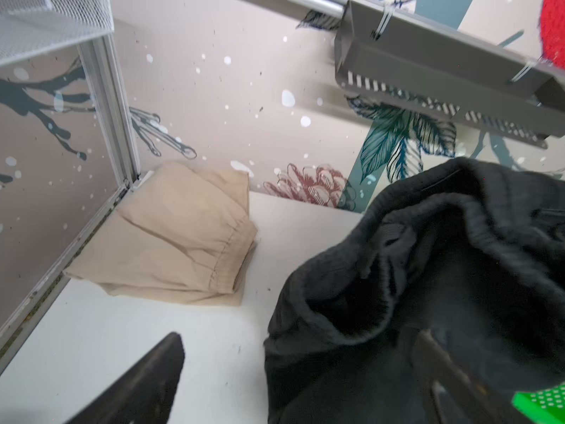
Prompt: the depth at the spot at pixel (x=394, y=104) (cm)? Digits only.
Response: 34.3

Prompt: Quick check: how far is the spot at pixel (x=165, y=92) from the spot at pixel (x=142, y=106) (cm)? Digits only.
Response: 6.6

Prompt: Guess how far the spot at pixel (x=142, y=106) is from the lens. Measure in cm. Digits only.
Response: 52.9

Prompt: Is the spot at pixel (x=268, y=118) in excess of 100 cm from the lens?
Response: no

